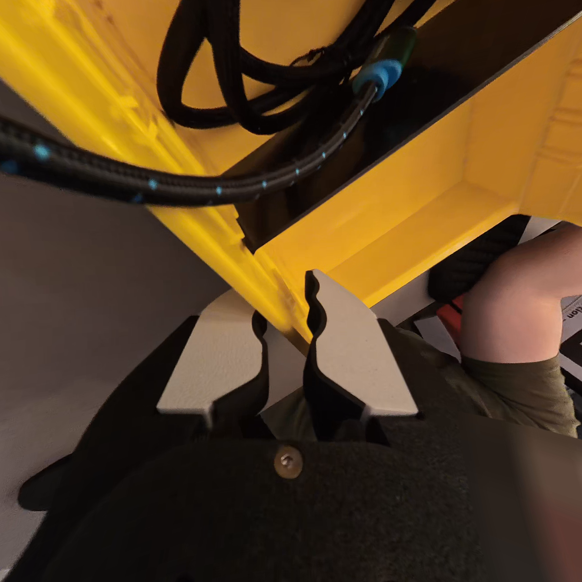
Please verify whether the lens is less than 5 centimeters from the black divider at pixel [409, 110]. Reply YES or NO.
NO.
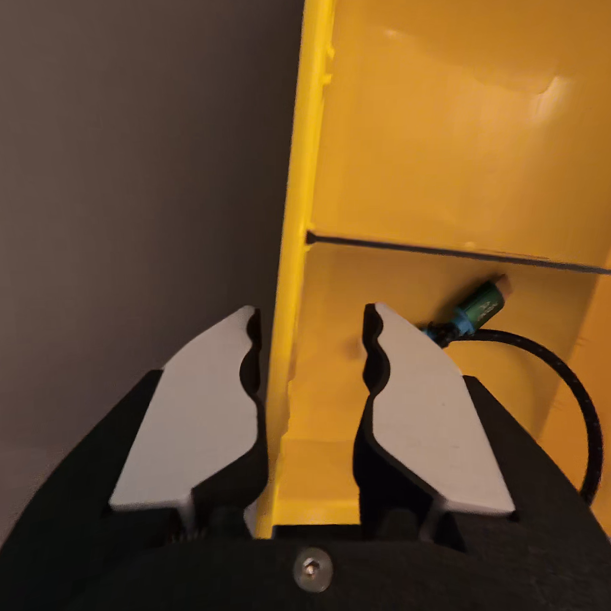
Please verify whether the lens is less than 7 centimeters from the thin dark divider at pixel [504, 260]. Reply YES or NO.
NO.
